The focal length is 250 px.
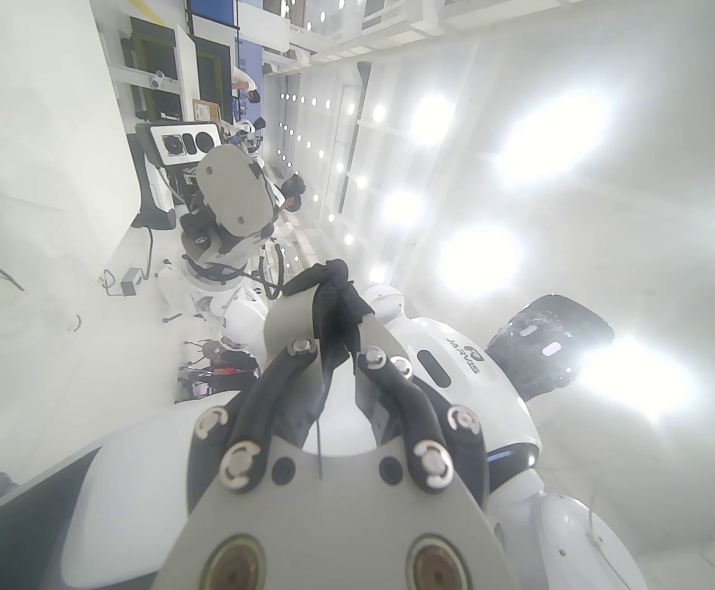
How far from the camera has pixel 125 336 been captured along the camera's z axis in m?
1.887

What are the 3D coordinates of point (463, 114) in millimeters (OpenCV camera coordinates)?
(1837, -2750, 3836)

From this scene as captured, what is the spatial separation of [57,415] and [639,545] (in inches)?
185.39

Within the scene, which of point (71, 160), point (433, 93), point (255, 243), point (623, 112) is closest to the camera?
point (255, 243)

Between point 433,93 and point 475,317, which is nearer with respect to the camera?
point 475,317

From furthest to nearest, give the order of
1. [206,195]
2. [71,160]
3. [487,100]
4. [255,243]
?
1. [487,100]
2. [71,160]
3. [255,243]
4. [206,195]

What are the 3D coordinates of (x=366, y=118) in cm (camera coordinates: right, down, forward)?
(49.9, -382.7, 547.4)

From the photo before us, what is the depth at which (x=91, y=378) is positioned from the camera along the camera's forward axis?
1475 millimetres

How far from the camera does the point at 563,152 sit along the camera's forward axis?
2871 mm

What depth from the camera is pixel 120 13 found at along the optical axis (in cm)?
210.0

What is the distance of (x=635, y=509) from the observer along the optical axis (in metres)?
2.376

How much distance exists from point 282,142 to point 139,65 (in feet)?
15.850

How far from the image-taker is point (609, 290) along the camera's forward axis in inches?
101.04

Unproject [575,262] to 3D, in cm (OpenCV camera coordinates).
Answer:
(259.5, -34.5, 279.3)

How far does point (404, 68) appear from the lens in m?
4.565

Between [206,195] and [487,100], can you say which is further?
[487,100]

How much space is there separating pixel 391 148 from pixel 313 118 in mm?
2971

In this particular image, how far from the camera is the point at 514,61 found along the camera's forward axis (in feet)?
10.724

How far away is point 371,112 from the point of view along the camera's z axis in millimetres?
5346

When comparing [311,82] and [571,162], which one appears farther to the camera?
[311,82]

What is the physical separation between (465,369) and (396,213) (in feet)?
16.197

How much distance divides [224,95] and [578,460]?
211.48 inches

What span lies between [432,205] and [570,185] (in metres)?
1.885
